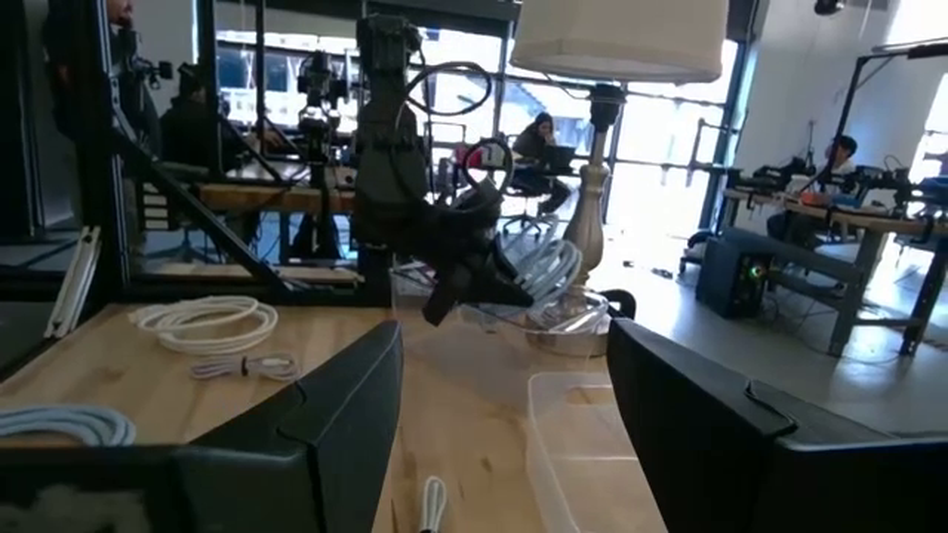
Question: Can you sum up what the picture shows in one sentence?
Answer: A gripper's two dark fingers reach over a wooden tabletop with coiled cables, a clear plastic container, a lamp and a black robot arm, while people sit at desks in a bright workshop behind.

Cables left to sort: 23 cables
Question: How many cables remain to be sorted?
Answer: There are 23 cables left to sort.

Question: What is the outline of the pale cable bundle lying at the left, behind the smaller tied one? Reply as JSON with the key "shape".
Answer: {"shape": "round loop"}

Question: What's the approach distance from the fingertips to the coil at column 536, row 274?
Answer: 16.4 inches

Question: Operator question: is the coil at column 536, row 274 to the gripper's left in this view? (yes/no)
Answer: No

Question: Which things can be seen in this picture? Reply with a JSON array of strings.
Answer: ["robot arm", "gripper fingers", "table lamp", "coiled cables", "clear plastic container", "wooden tabletop", "people at desks", "computer tower", "windows"]

